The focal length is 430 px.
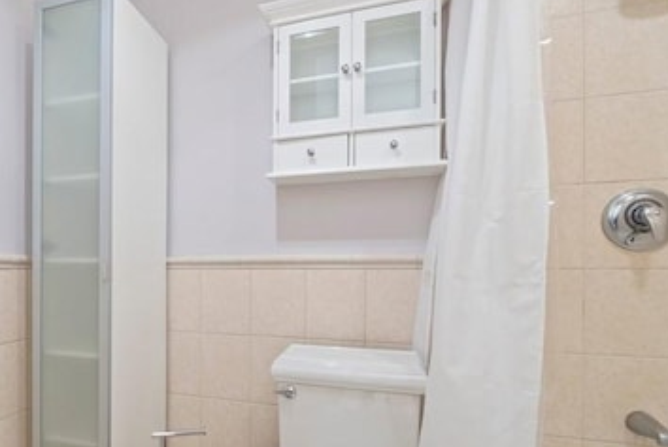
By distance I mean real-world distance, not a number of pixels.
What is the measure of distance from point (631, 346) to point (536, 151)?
762mm

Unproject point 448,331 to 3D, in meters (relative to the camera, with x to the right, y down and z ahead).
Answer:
(0.26, 0.28, 1.17)

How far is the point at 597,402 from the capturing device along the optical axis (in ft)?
4.91

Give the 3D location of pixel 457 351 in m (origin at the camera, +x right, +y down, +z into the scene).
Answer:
(0.28, 0.33, 1.15)

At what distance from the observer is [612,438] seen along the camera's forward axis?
149cm

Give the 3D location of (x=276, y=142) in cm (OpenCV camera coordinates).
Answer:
(-22, -28, 152)

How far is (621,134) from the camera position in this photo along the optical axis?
1553 mm

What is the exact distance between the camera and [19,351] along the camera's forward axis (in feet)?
4.03

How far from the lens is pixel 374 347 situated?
60.3 inches

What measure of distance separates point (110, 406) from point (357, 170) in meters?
1.10

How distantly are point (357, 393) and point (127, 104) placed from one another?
117 centimetres

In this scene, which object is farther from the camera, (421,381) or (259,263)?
(259,263)

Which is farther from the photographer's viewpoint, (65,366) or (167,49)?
(167,49)

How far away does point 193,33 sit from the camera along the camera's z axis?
5.59 ft

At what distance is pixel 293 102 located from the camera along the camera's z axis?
5.08 feet

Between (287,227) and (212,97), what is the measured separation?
598 mm

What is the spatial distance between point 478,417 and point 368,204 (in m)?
0.76

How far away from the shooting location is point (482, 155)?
4.01ft

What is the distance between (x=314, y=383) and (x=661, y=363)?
1.01 m

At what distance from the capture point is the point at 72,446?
1205mm

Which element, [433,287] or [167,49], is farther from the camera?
[167,49]
